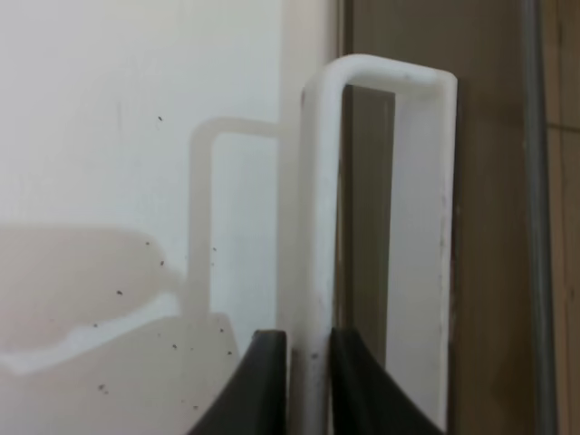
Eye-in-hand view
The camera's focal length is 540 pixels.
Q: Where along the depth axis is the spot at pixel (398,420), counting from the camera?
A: 0.082 metres
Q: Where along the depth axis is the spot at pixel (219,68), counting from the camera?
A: 0.191 metres
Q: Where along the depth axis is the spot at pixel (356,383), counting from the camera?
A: 0.092 metres
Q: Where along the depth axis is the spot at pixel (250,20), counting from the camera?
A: 0.197 metres
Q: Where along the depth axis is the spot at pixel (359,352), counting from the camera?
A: 0.103 metres
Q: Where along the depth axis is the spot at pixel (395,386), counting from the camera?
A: 0.092 metres
